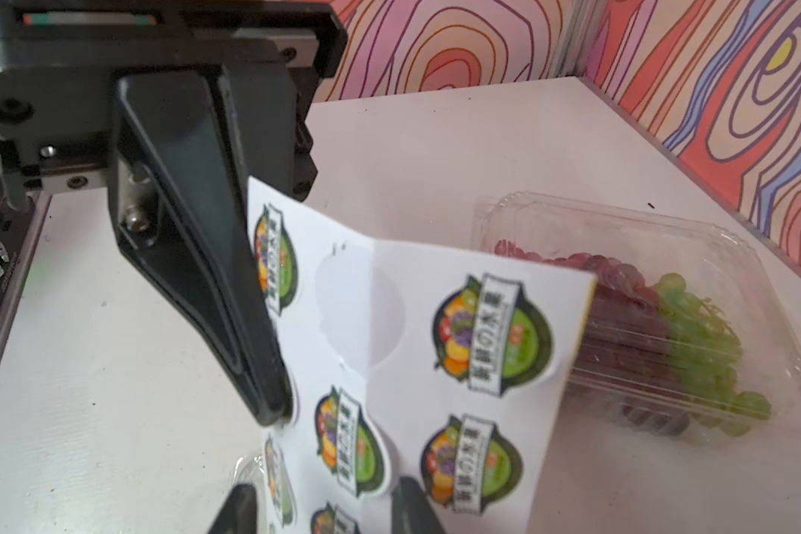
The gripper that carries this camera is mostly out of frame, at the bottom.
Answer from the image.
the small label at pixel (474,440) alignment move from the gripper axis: 2.4 cm to the right / 2.0 cm up.
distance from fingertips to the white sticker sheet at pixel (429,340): 3.9 cm.
